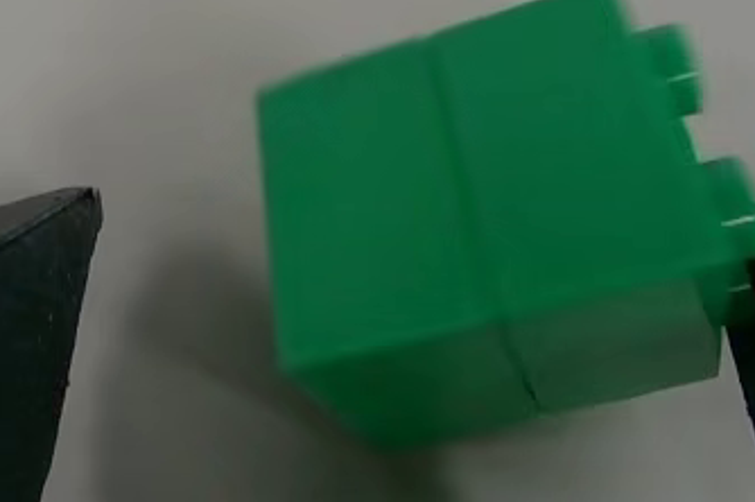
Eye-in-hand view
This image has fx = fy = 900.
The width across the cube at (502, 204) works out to two inches.
